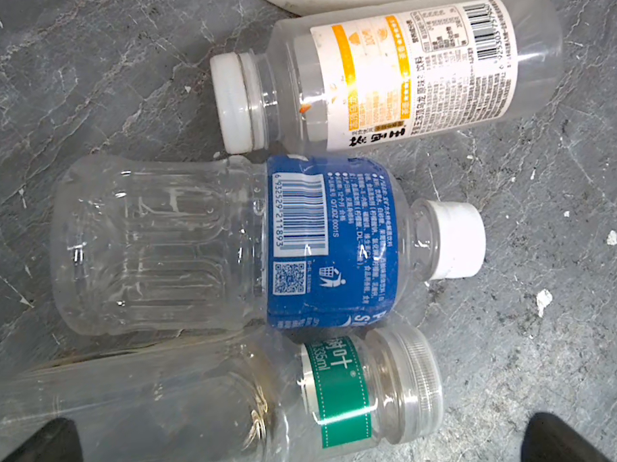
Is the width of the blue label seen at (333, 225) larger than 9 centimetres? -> No
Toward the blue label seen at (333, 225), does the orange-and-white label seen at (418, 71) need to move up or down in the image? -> down
